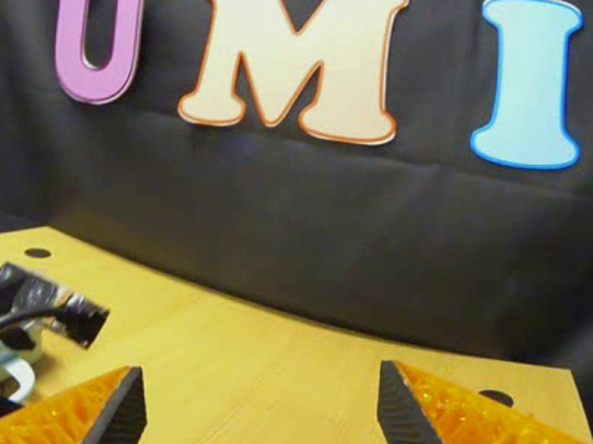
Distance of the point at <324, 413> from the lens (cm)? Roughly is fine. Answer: Approximately 55 cm
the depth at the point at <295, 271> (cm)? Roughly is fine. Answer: Approximately 81 cm
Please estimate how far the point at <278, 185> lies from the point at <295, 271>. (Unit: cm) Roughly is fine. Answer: Approximately 17 cm
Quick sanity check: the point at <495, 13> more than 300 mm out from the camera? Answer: Yes
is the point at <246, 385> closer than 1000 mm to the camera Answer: Yes
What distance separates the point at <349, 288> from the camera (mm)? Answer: Approximately 788 mm
